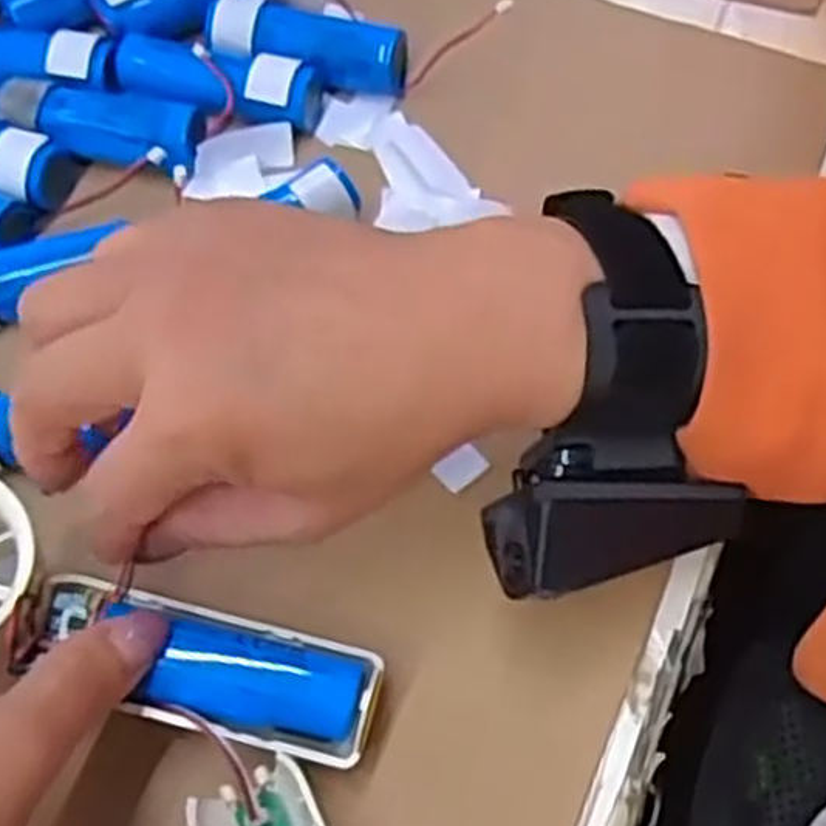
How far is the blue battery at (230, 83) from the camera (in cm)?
40.9
